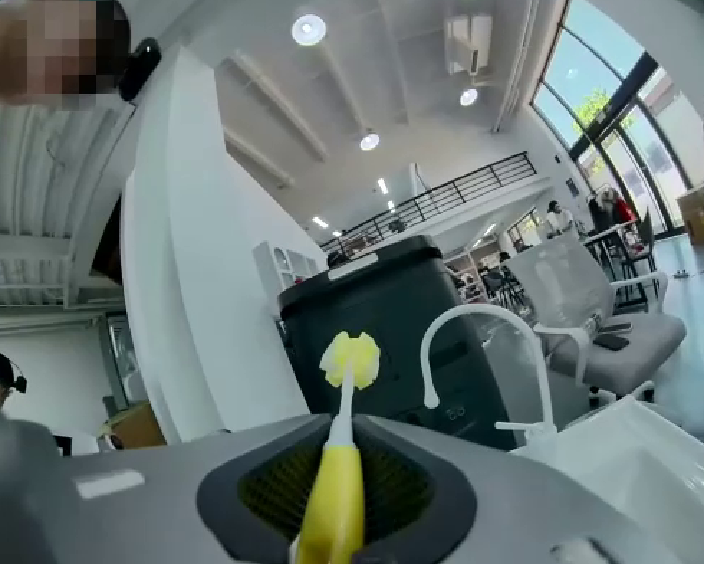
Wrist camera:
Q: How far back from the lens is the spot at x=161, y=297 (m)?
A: 0.350m.
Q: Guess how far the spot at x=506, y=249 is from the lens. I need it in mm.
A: 5141mm.
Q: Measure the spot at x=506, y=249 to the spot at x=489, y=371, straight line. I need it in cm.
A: 604.2cm.
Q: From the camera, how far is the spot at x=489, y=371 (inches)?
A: 20.7in.
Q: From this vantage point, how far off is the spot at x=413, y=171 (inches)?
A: 221.6in.
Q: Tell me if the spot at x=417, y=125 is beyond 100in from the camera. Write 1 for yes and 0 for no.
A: 1
